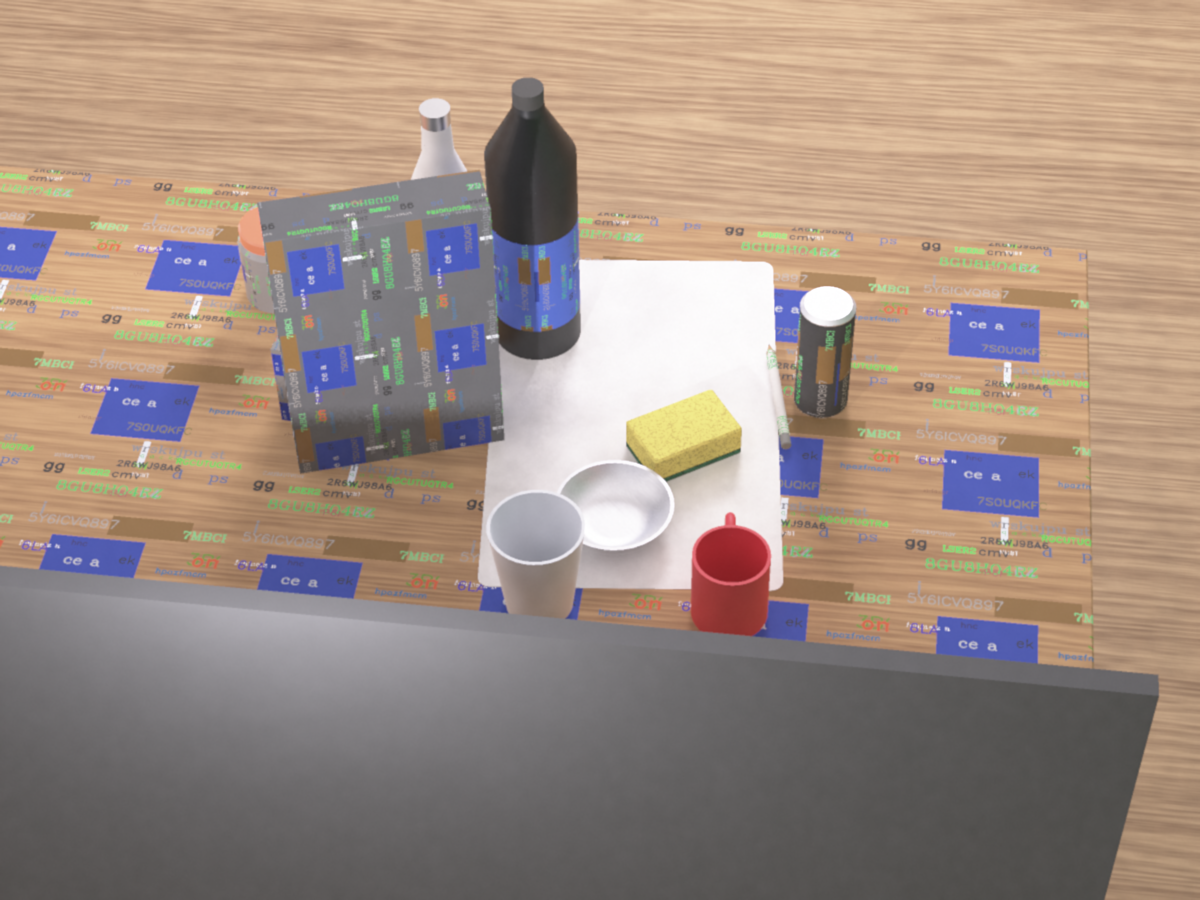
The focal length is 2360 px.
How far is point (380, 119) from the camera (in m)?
3.667
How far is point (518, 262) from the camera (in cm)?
227.6
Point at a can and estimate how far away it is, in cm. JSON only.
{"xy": [824, 352], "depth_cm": 223.9}
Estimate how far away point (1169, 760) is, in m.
2.828
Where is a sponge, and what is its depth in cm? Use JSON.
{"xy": [684, 436], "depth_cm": 224.9}
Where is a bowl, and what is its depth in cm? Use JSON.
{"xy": [619, 504], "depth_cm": 223.2}
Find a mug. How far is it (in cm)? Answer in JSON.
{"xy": [730, 580], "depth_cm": 216.6}
